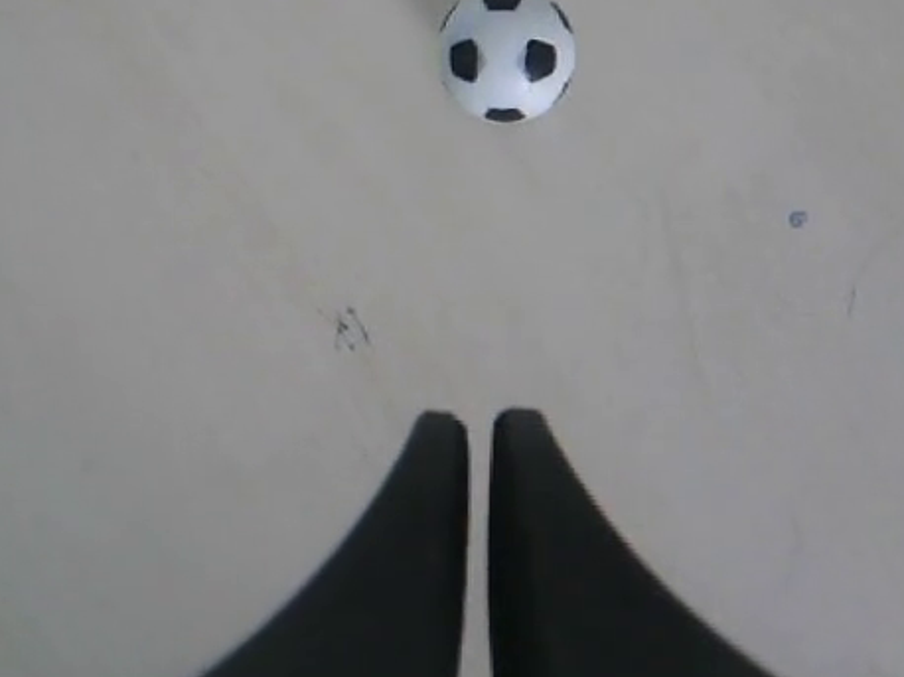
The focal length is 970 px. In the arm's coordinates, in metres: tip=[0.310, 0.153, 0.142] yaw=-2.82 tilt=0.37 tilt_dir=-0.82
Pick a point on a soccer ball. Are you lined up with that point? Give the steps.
Soccer ball: at (510, 50)
Spot straight below the gripper: (557, 329)
Error right in the image ~ -0.010 m
Error up in the image ~ 0.070 m
Image right, in the arm's axes = (cos(yaw), sin(yaw)) = (cos(-2.82), sin(-2.82)) = (-0.949, -0.316)
Image up, in the arm's axes = (-sin(yaw), cos(yaw)) = (0.316, -0.949)
Move = error right * image right + error up * image up = -0.010 * (-0.949, -0.316) + 0.070 * (0.316, -0.949) = (0.032, -0.063) m
New position = tip + move = (0.310, 0.153) + (0.032, -0.063) = (0.342, 0.090) m
Length of the move = sqrt(0.032**2 + (-0.063)**2) = 0.071 m
Lined up (within 0.02 m)? 0.071 >= 0.02, so no
